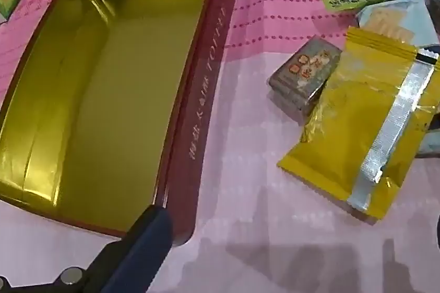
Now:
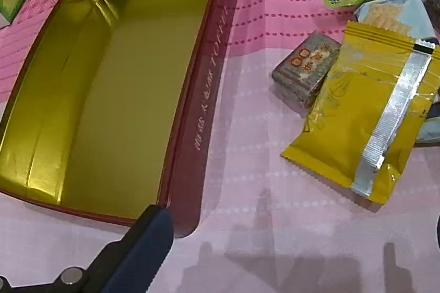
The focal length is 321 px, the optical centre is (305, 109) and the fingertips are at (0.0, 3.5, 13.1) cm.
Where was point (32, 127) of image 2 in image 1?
[28, 129]
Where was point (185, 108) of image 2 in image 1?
[180, 114]
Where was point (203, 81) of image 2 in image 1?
[198, 86]
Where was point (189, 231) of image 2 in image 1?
[184, 240]
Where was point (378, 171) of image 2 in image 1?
[376, 185]
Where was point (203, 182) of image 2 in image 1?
[198, 192]
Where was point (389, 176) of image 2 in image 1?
[388, 190]
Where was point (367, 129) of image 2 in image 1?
[366, 142]
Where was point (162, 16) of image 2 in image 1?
[158, 16]
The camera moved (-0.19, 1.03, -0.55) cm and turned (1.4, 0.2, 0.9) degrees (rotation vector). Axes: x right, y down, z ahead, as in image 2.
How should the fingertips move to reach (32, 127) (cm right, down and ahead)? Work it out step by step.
Same point in image 1: (28, 129)
Lens distortion: too large to triangulate
Depth ~ 19.9 cm
Right of the camera ~ -23.3 cm
Down from the camera ~ 1.6 cm
Offset = (right, down, depth) - fingertips = (-23.3, 1.6, 19.9) - (0.0, 3.5, 13.1) = (-23.3, -1.9, 6.8) cm
Between the fingers? no
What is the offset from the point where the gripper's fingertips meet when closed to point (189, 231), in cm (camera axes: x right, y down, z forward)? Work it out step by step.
Same point in image 1: (184, 240)
Lens distortion: too large to triangulate
Depth ~ 17.4 cm
Right of the camera ~ -7.0 cm
Down from the camera ~ 7.4 cm
Offset = (right, down, depth) - fingertips = (-7.0, 7.4, 17.4) - (0.0, 3.5, 13.1) = (-7.0, 3.9, 4.3) cm
Between the fingers? no
